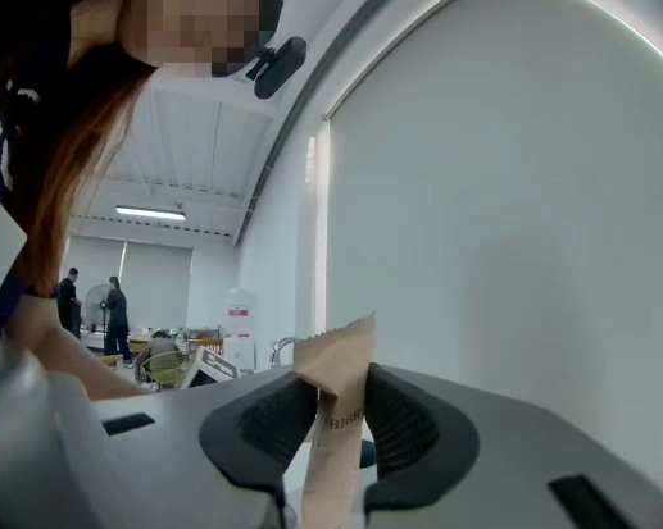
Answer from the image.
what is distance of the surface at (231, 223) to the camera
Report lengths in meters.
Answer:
3.728 meters.
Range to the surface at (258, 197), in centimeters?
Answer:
Roughly 276.1 centimeters from the viewpoint.
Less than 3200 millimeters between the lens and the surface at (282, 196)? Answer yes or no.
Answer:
Yes
